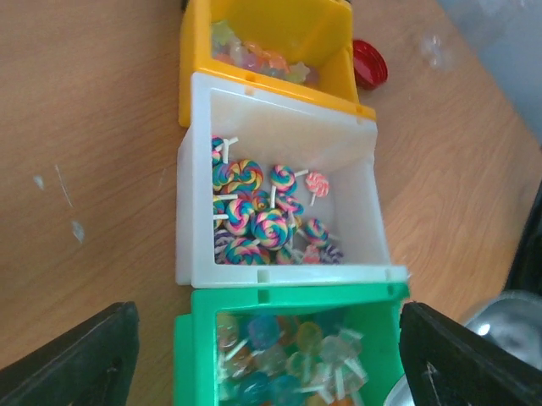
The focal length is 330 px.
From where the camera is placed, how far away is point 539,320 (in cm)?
17.9

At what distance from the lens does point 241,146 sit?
0.252 m

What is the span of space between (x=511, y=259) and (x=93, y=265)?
486 millimetres

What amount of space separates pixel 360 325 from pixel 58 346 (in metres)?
0.237

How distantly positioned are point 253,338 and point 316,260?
85mm

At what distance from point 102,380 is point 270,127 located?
0.611 feet

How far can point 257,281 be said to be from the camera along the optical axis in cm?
16.4

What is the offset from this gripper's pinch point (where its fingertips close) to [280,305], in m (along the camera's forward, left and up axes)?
(0.072, -0.006, -0.017)

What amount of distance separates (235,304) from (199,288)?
0.019 meters

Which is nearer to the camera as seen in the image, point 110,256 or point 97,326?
point 97,326

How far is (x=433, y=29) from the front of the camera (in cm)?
54.2

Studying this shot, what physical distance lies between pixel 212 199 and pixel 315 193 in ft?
0.485

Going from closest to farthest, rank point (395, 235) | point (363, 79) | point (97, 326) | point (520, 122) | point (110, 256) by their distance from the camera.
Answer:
point (97, 326), point (110, 256), point (395, 235), point (363, 79), point (520, 122)

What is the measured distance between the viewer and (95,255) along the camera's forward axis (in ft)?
0.666

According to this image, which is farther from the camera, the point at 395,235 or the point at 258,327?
the point at 395,235

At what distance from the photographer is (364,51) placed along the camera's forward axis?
41.0 cm

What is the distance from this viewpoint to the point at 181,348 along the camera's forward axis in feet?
0.669

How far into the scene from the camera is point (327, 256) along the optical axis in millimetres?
279

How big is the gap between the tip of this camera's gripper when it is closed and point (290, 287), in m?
0.079

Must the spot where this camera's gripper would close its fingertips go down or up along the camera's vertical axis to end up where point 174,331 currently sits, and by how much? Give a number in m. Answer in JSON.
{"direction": "down", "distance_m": 0.047}

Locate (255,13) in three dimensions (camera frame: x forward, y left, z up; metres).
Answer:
(0.282, 0.011, 0.164)

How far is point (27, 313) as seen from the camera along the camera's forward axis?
0.178m

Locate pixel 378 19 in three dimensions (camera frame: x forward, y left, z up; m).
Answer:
(0.465, -0.157, 0.264)

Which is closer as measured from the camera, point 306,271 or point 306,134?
point 306,271

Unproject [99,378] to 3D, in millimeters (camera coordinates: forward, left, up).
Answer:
(78, 40, -41)

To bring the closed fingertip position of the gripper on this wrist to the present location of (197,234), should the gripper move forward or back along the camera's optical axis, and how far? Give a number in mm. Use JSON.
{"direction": "forward", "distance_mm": 62}

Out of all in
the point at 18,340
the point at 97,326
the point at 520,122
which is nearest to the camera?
the point at 97,326
